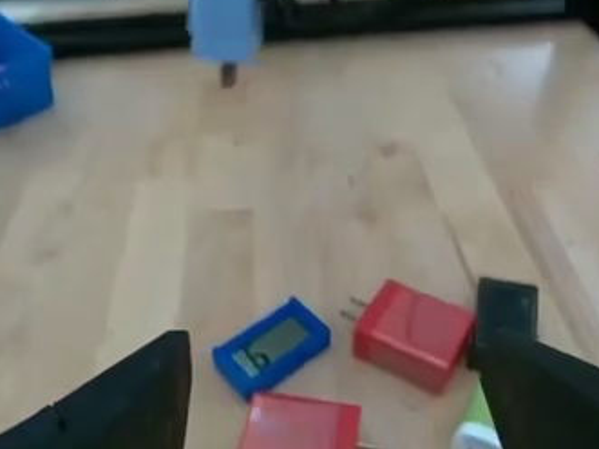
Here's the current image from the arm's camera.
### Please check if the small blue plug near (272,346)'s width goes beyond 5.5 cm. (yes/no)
no

